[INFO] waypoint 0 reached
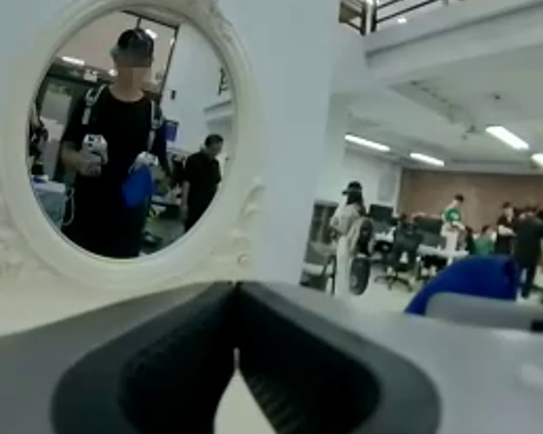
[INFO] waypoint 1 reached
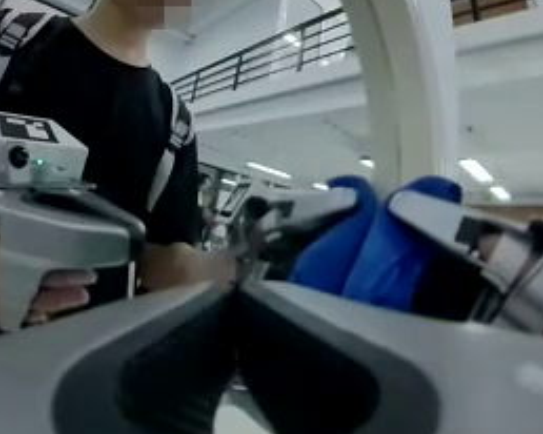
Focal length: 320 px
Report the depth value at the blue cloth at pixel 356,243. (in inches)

10.1 in.

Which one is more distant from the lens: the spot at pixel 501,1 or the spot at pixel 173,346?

The spot at pixel 501,1.

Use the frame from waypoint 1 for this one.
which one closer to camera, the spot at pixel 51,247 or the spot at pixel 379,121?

The spot at pixel 51,247.

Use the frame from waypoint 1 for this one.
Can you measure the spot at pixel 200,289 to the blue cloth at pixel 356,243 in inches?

6.8 in.

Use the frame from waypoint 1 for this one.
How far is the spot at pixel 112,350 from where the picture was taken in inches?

2.7 in.

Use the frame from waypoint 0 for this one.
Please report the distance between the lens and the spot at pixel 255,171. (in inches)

29.0 in.

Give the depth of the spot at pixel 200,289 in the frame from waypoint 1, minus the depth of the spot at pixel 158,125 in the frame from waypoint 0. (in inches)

-21.2 in.

